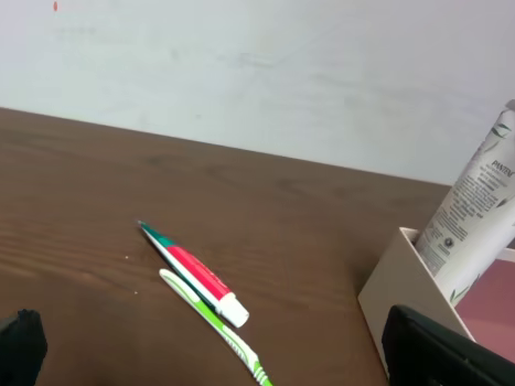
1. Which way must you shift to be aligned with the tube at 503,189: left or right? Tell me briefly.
Going by the photo, right.
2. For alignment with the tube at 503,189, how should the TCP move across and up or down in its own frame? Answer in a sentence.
In the tool frame, pointing the fingers straight at the tube at 503,189 calls for a shift of 20.8 cm to the right and 3.0 cm down.
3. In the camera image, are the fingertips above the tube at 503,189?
No.
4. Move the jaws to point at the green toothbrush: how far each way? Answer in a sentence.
That's 3.3 cm to the right and 15.6 cm down.
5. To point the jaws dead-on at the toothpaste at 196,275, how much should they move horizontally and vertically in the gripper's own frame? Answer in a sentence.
The alignment correction needed for the toothpaste at 196,275 in the gripper's frame is 0.8 cm to the left and 13.0 cm down.
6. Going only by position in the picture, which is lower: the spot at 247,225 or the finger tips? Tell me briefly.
The finger tips are lower in the picture.
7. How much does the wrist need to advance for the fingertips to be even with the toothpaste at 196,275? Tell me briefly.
Looks like 18.8 cm.
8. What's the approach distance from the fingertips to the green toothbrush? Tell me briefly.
Something like 12.2 cm.
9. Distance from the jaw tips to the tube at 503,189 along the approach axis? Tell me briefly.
Roughly 15.5 cm ahead of the tips.
